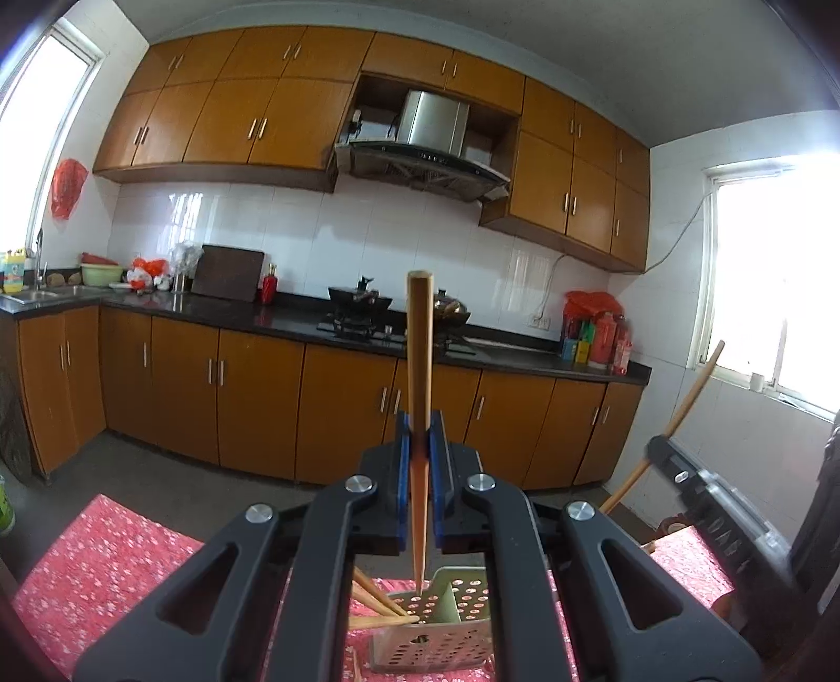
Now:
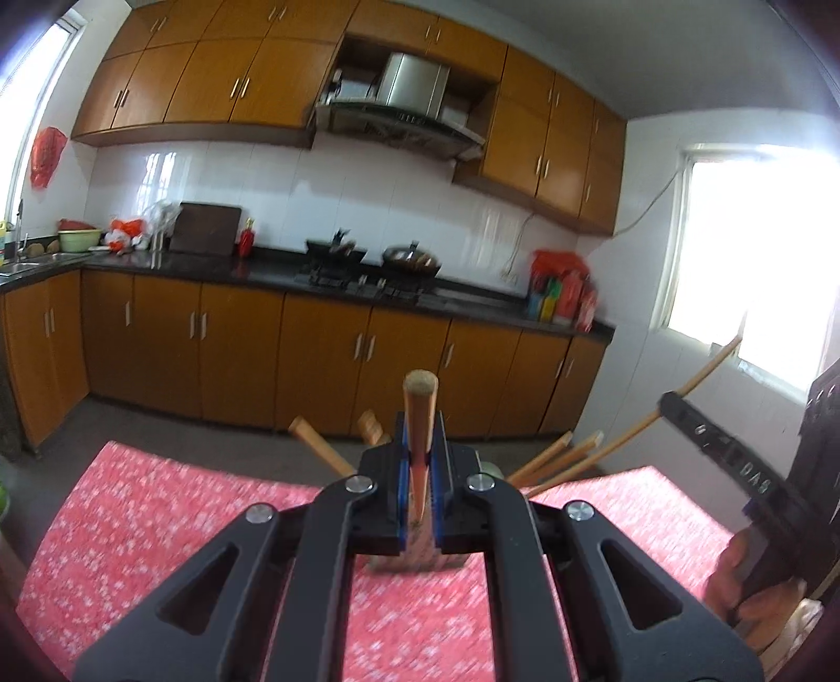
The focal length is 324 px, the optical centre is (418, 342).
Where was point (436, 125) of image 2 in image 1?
[458, 164]
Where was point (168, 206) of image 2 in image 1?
[190, 248]
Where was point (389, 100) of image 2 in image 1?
[410, 139]
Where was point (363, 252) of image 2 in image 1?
[389, 300]
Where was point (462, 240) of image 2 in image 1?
[491, 284]
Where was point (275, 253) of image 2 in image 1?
[299, 299]
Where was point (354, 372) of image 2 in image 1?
[379, 425]
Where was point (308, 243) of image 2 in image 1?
[331, 290]
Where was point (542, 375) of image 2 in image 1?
[577, 424]
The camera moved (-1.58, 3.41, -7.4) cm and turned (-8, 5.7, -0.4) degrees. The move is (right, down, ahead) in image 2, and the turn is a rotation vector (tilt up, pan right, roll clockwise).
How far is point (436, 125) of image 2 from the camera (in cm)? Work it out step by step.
In image 1: (458, 164)
Lens distortion: too large to triangulate
Depth by eye ≈ 129.1 cm
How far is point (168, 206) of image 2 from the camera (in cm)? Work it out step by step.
In image 1: (190, 248)
Lens distortion: too large to triangulate
Depth by eye ≈ 129.9 cm
